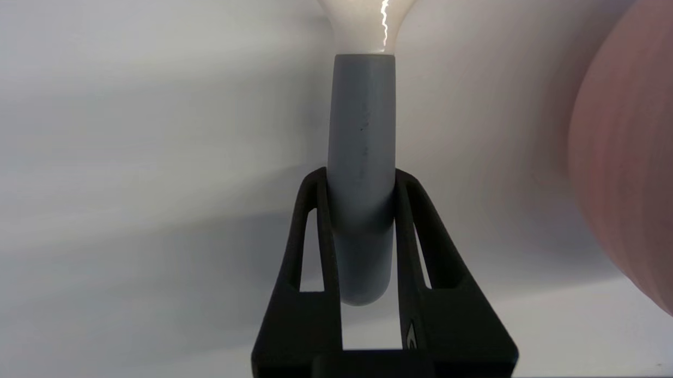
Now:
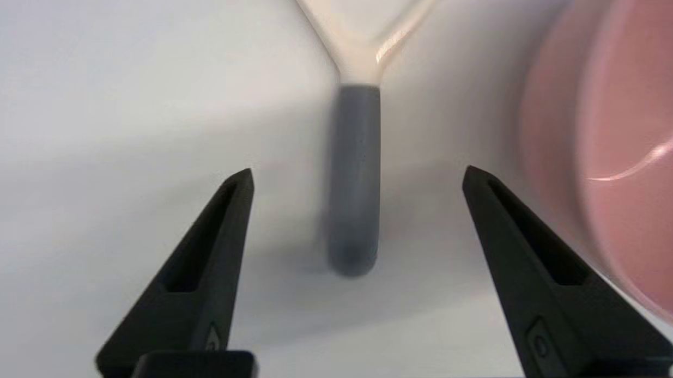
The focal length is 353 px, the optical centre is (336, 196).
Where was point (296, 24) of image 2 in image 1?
out of view
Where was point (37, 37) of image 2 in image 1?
out of view
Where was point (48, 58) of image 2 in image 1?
out of view
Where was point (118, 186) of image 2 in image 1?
[58, 149]
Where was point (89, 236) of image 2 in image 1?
[19, 209]
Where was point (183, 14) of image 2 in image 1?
out of view
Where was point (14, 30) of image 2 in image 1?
out of view
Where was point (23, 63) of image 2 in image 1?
out of view
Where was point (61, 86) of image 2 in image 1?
out of view
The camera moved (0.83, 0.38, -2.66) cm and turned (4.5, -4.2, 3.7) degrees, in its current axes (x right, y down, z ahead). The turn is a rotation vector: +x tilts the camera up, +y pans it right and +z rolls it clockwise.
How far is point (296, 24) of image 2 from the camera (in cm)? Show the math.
In image 1: out of view, so can't triangulate
Depth ≈ 15.6 cm
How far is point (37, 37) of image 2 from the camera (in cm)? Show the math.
In image 1: out of view, so can't triangulate
Depth ≈ 14.5 cm
